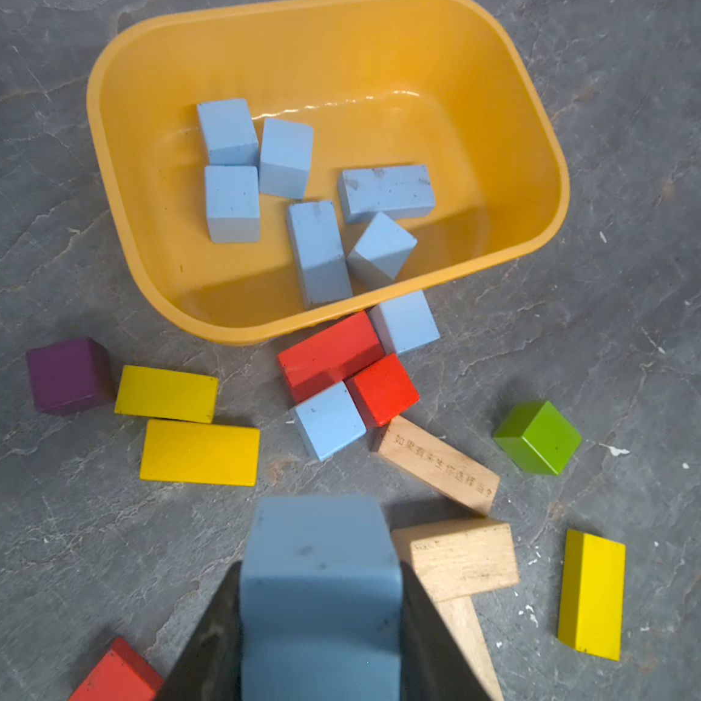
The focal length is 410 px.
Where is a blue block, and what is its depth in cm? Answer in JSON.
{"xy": [320, 593], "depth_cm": 7.4}
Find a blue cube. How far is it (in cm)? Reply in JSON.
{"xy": [287, 138], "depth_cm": 24.2}
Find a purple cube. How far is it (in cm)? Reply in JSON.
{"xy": [69, 368], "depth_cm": 19.8}
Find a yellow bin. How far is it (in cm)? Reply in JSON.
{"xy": [397, 67], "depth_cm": 28.2}
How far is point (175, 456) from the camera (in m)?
0.213
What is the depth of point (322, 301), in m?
0.243
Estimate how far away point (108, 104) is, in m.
0.201
